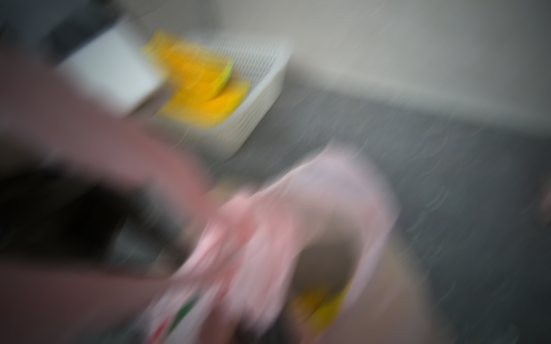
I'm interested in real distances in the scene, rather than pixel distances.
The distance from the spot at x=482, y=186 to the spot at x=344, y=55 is 14.0 inches.
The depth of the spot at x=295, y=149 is 15.0 inches.
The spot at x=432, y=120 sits 14.5 inches from the camera.
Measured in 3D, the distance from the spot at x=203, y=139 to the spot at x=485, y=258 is 17.9 inches.
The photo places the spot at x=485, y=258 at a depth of 9.3 inches.
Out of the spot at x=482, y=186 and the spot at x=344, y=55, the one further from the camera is the spot at x=344, y=55.
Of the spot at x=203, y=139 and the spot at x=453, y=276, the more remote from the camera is the spot at x=203, y=139.
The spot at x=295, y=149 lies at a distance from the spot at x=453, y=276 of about 10.9 inches.
